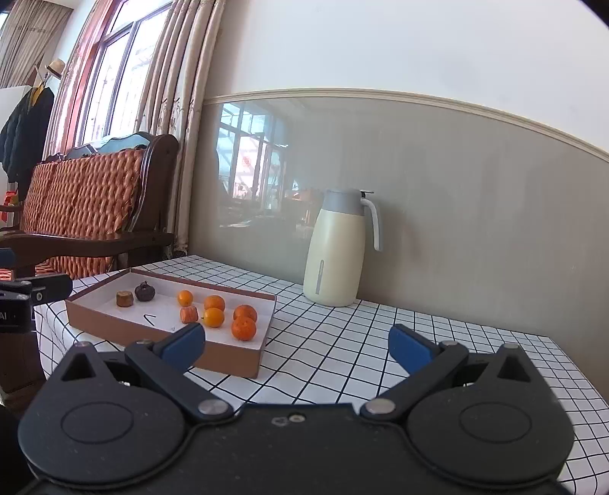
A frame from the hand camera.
> With respect to the picture, does the grey lid head down or up to reach the shallow cardboard tray at (94, 312)?
down
> To place the cream thermos jug at the shallow cardboard tray at (94, 312), which direction across the image would it travel, left or right?
left
> If the shallow cardboard tray at (94, 312) were picked up and set down at the grey lid, which way would it have moved across the image: left or right?
right
> hey, quick one: if someone slid the shallow cardboard tray at (94, 312) over to the grey lid, would it be getting closer to the camera or farther from it?
farther
> Seen from the camera, does the shallow cardboard tray at (94, 312) appear closer or farther than the cream thermos jug?
closer
